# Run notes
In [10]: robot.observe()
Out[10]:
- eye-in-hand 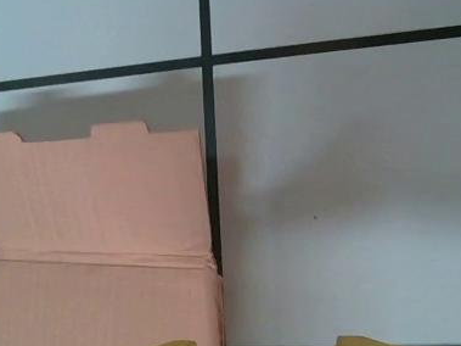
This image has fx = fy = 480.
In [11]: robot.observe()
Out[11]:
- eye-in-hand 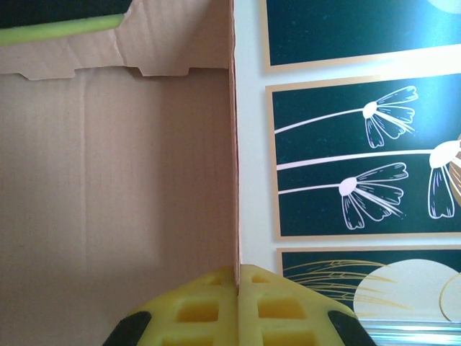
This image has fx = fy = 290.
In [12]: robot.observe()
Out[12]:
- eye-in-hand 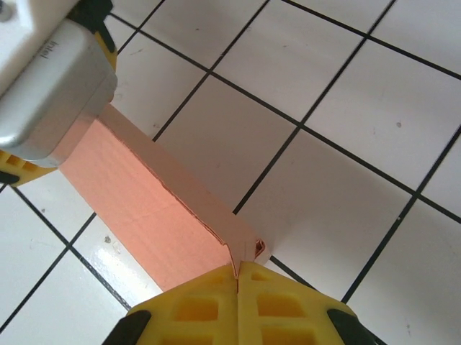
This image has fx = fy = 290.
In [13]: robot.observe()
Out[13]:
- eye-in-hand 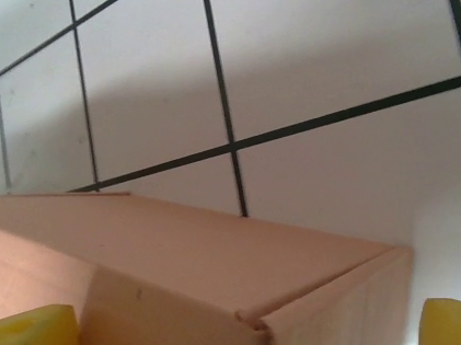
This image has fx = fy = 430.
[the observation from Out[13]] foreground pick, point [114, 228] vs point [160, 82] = point [114, 228]
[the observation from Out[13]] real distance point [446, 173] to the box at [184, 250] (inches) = 4
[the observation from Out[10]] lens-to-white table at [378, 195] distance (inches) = 6
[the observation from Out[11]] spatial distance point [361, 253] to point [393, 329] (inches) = 9
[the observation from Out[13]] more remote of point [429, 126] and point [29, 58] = point [29, 58]
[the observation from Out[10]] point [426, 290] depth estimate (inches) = 6
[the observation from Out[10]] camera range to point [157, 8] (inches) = 7
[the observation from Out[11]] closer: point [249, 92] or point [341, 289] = point [249, 92]
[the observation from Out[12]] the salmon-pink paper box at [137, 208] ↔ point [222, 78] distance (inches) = 7
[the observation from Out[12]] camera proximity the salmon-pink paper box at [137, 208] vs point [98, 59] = point [98, 59]
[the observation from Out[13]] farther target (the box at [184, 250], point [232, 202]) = point [232, 202]
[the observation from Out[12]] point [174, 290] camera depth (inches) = 3
